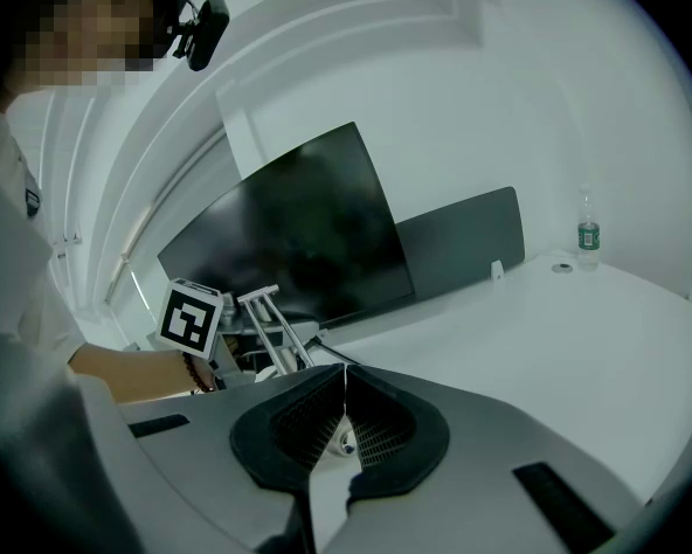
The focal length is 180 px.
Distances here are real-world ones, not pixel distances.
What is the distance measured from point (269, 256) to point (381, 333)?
33.3cm

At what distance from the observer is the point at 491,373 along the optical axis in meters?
0.227

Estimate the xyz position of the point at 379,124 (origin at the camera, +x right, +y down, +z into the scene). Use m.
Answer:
(0.096, -0.441, 0.412)

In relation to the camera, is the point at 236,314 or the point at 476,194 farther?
the point at 476,194

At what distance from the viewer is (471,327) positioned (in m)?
0.337

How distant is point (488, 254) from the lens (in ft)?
1.389

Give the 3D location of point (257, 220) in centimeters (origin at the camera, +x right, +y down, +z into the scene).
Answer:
(-17.2, -11.1, 31.6)

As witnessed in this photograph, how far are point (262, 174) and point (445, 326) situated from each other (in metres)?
0.507

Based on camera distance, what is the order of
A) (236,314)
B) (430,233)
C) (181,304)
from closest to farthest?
1. (181,304)
2. (236,314)
3. (430,233)

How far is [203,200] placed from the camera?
2.364 ft

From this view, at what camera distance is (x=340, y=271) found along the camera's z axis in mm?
342

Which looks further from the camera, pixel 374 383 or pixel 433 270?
pixel 433 270

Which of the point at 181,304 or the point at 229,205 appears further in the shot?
the point at 229,205

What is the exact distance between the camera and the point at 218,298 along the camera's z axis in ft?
0.529

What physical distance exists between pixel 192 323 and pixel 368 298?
0.296 meters

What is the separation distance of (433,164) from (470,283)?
0.365 m

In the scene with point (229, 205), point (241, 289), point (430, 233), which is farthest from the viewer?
point (430, 233)

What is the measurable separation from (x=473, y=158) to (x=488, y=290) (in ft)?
1.286

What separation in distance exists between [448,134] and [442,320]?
1.736 ft

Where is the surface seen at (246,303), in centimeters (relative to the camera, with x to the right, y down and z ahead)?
(-12.7, 3.3, 20.6)

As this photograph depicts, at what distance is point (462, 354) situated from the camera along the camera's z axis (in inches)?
11.41

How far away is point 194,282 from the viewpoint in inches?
14.90

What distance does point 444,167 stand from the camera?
0.425m
